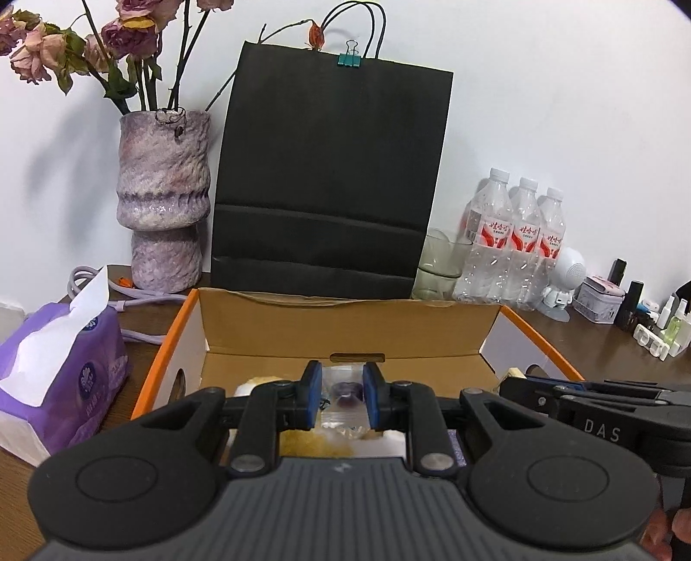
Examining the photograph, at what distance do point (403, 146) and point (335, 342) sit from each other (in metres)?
0.23

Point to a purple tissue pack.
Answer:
(65,358)

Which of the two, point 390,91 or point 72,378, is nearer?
point 72,378

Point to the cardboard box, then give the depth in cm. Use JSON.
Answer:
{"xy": [346, 328], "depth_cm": 31.3}

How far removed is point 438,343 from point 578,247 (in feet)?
1.49

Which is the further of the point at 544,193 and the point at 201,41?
the point at 544,193

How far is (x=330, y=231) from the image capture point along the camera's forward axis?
372 millimetres

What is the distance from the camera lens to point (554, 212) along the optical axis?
1.505 feet

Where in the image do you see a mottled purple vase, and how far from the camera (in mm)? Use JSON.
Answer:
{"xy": [164, 203], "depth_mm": 332}

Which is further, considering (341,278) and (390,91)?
(341,278)

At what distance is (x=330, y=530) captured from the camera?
41 mm

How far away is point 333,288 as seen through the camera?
15.66 inches

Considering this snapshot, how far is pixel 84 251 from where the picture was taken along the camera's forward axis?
17.93 inches

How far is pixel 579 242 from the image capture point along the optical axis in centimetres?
53.1

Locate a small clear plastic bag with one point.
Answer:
(343, 394)

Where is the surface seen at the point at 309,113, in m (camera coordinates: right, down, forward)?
(-0.038, -0.197, 0.321)

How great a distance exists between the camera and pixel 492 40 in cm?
36.3

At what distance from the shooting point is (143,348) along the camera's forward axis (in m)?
0.28

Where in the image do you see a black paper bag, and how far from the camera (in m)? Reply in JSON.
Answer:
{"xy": [333, 181], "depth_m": 0.351}

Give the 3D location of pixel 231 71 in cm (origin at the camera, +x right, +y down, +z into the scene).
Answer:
(-16.0, -31.3, 36.7)

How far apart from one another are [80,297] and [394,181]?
339 mm

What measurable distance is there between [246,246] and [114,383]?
216 millimetres
